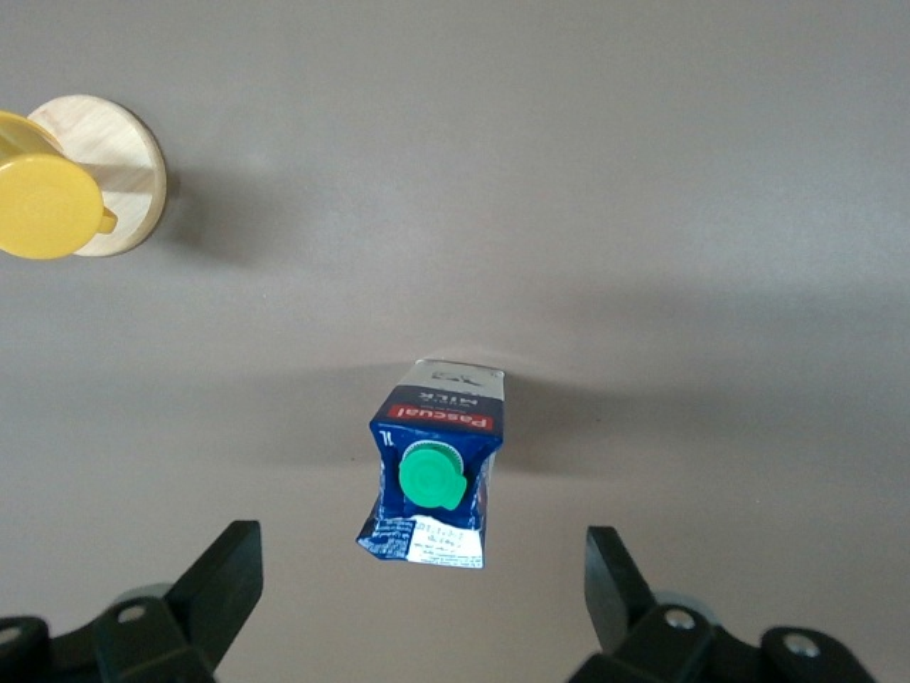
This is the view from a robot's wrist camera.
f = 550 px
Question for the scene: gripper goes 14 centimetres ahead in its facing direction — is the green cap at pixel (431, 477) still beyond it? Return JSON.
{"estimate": false}
